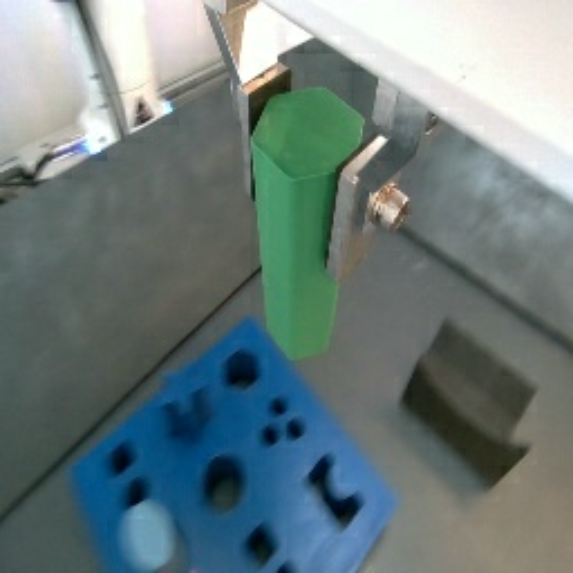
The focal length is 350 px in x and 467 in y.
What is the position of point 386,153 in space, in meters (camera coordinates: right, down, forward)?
(0.033, -0.031, 0.107)

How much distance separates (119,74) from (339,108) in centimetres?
50.3

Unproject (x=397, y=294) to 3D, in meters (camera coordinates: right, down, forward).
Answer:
(0.181, 0.006, 0.538)

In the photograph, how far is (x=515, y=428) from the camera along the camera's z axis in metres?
0.429

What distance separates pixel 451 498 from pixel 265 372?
0.758 feet

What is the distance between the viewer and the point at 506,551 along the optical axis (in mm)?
359

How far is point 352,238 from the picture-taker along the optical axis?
0.126 m

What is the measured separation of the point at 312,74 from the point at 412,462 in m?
0.490

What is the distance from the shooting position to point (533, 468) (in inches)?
15.91

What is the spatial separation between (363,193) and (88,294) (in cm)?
39.1

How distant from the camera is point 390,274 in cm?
56.0

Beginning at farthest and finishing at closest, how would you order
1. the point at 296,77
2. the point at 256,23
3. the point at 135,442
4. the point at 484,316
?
the point at 296,77
the point at 484,316
the point at 135,442
the point at 256,23

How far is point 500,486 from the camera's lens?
0.393m

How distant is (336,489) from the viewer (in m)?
0.338

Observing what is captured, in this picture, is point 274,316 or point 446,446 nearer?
point 274,316

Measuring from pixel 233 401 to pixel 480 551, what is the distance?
281 mm

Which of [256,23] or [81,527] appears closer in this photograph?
[256,23]

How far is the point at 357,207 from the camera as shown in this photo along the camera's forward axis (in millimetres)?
115

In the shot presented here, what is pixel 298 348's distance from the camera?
193 millimetres

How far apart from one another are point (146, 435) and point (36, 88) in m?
0.564

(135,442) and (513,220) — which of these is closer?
(135,442)

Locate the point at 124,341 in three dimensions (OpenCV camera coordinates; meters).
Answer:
(-0.192, 0.049, 0.431)

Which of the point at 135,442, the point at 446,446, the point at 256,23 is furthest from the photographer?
the point at 446,446
